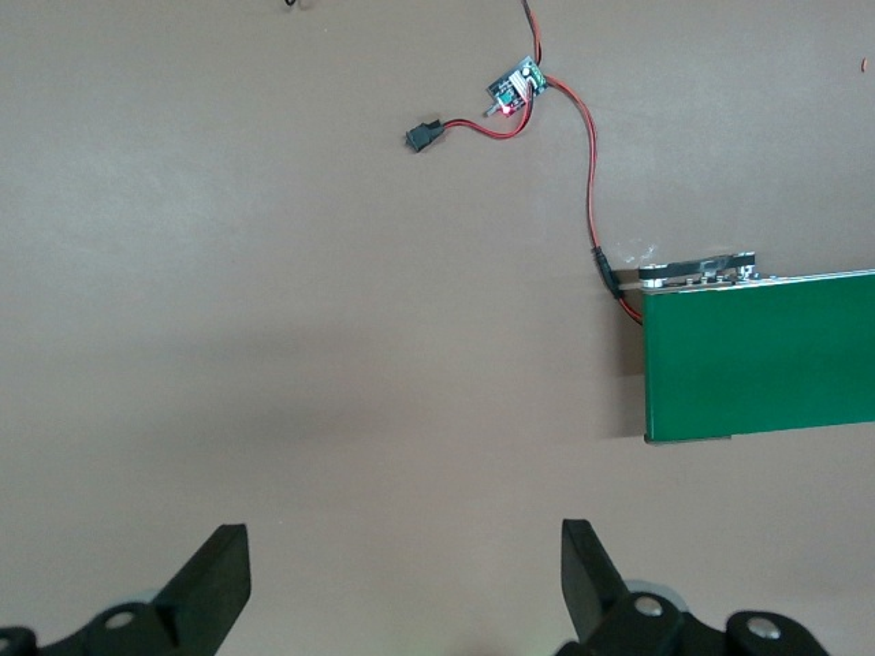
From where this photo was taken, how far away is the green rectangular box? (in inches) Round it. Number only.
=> 20
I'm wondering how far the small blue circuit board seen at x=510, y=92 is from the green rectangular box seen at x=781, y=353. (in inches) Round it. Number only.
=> 14
